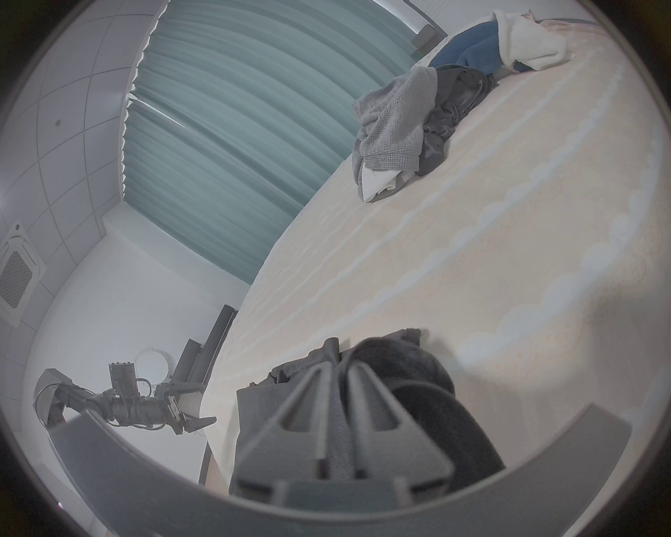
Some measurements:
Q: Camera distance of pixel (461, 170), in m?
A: approx. 0.156 m
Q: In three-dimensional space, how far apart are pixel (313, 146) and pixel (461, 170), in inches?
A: approx. 57.2 in
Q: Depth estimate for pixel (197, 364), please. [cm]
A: approx. 166.7 cm
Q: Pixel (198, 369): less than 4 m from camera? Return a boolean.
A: true
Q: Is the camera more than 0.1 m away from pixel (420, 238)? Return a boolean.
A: true
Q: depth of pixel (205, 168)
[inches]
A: approx. 55.7 in
